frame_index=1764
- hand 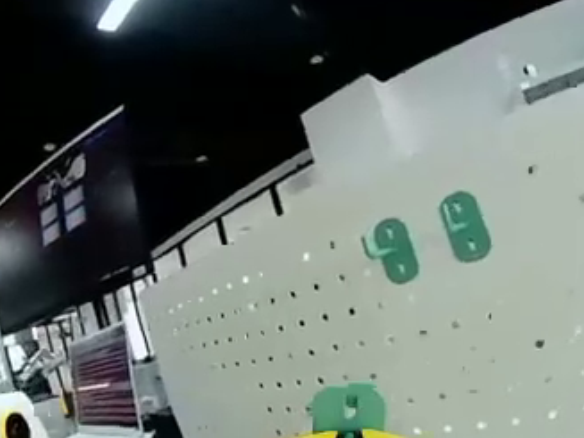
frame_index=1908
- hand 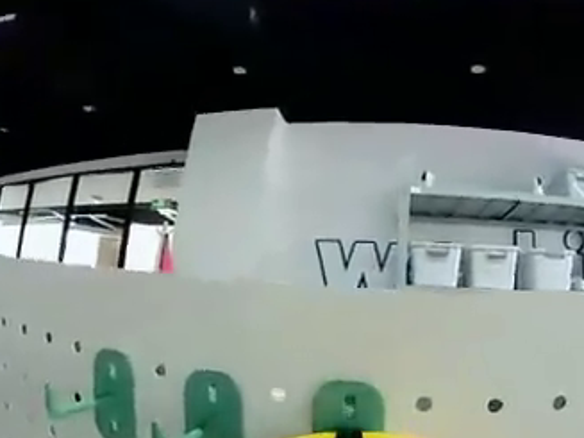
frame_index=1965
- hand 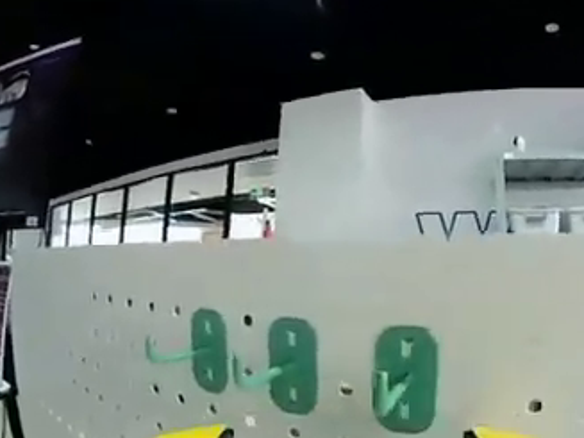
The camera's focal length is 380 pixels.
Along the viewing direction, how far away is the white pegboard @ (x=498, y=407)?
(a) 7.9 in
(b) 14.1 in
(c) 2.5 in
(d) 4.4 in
(d) 4.4 in
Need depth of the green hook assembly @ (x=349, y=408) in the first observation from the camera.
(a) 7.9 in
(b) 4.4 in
(b) 4.4 in
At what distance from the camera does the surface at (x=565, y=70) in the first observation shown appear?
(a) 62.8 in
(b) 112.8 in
(a) 62.8 in
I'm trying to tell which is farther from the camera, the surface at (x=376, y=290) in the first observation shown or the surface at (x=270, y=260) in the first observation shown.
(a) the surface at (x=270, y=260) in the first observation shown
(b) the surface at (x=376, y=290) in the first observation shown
(a) the surface at (x=270, y=260) in the first observation shown
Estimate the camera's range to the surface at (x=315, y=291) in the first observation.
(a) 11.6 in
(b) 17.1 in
(a) 11.6 in
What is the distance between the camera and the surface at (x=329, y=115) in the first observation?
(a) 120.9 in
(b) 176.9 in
(a) 120.9 in
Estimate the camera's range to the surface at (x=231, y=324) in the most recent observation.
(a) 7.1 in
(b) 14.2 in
(a) 7.1 in
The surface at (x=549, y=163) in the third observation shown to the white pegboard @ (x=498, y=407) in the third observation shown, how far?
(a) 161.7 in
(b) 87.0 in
(b) 87.0 in
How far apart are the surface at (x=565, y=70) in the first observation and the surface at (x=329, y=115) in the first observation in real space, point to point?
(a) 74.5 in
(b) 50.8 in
(a) 74.5 in
